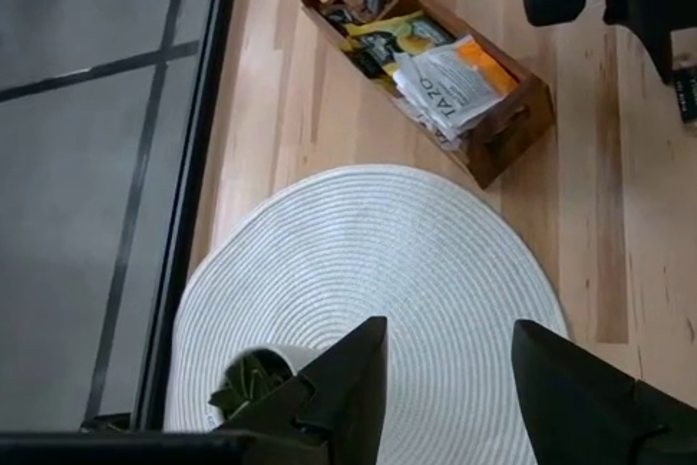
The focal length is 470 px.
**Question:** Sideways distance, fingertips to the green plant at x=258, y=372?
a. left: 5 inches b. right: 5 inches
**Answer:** a.

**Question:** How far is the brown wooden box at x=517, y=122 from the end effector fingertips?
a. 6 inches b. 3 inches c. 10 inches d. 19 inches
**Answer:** c.

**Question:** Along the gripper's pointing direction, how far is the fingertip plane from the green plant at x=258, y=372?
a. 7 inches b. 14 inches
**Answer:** a.

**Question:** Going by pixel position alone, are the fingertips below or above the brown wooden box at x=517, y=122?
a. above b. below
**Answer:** b.

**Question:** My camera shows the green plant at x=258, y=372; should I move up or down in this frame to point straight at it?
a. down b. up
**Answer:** a.

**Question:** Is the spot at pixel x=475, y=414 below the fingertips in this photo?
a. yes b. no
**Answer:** a.

